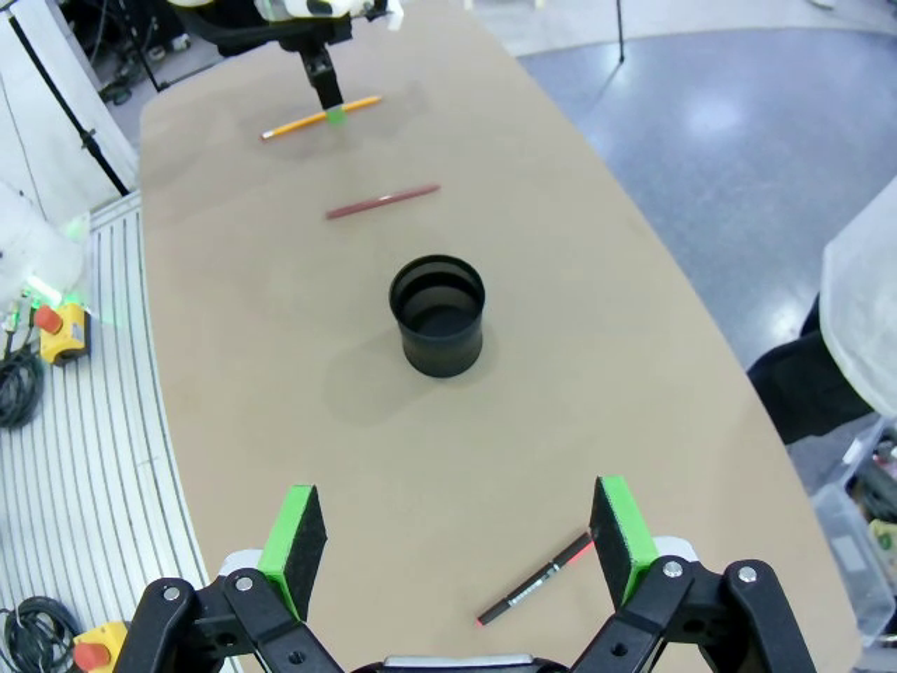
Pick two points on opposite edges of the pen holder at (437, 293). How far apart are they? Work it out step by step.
Physical span ~ 11.8 cm
Opposite edges: (437, 255), (437, 376)
Span in the image = 376 - 255 = 121 px
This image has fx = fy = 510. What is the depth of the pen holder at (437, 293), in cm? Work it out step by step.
Depth = focal length * physical span / span in the image = 510 * 11.8 / 121 = 49.7 cm
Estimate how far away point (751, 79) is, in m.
2.079
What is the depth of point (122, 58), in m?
2.281
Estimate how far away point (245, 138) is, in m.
0.660
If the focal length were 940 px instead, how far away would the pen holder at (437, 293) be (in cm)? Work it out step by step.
Depth = focal length * physical span / span in the image = 940 * 11.8 / 121 = 91.7 cm
